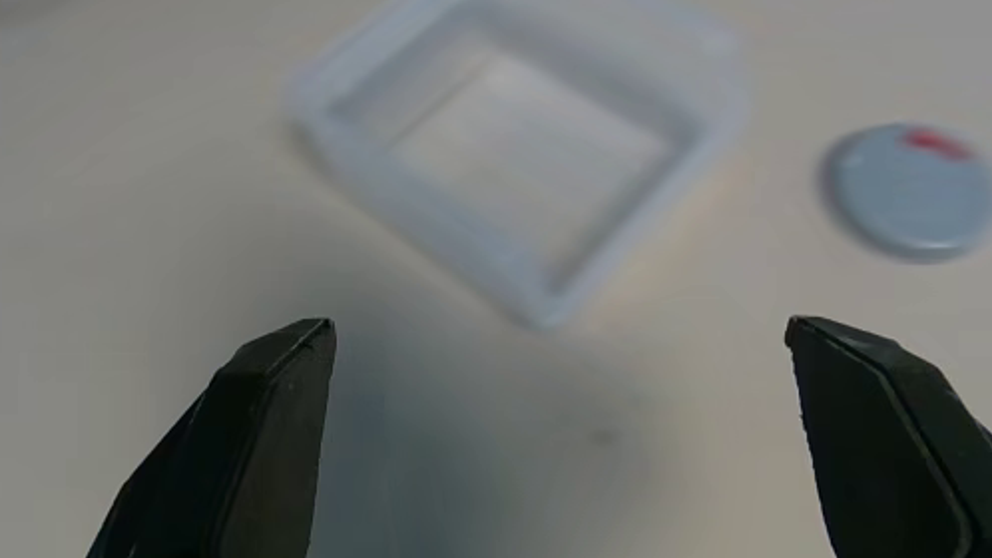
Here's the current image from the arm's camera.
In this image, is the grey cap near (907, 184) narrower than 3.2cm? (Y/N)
N
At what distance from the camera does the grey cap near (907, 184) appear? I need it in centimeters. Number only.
24.9
